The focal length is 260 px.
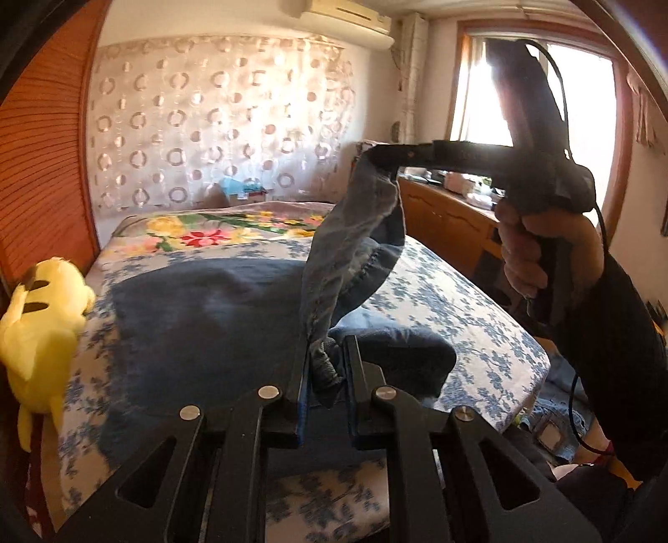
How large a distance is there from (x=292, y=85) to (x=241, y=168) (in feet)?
2.564

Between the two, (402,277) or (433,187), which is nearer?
(402,277)

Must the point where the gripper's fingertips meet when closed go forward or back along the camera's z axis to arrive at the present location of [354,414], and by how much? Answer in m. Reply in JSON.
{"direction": "back", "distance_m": 0.062}

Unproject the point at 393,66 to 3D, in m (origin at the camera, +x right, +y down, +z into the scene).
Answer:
(0.620, -1.985, 1.722)

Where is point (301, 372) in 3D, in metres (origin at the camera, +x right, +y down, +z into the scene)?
(-0.009, 0.032, 0.085)

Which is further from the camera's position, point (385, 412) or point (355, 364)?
point (355, 364)

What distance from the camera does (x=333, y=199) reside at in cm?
225.6

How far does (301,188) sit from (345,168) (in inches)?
17.74

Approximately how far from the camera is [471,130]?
58.11 inches

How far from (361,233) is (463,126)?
2.066 meters

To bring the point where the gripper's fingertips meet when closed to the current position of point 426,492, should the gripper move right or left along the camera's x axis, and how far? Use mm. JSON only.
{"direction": "right", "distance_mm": 21}

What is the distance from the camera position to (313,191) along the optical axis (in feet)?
7.034

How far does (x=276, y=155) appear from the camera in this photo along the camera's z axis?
1846 mm

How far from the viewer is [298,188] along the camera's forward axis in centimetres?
207.0

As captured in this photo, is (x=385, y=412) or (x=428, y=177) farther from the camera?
(x=428, y=177)

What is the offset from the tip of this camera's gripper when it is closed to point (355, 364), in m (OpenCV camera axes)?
(0.011, -0.004, -0.039)

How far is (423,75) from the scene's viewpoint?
157.2cm

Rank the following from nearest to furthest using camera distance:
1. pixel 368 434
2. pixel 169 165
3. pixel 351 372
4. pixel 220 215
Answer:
pixel 368 434 < pixel 351 372 < pixel 220 215 < pixel 169 165

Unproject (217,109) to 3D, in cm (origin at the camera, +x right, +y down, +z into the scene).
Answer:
(-79.4, -123.8, 144.1)

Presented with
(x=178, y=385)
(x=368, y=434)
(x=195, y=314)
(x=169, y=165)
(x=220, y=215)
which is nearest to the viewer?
(x=368, y=434)

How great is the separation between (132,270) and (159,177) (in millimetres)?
1655

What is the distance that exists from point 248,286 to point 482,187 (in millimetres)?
1727

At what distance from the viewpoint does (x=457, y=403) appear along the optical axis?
0.233 meters

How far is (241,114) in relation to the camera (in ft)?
5.068

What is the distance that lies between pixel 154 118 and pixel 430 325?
2036 mm

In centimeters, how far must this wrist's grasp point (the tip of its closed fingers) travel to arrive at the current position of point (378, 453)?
12.6

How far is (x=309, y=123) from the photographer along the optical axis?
1.794 meters
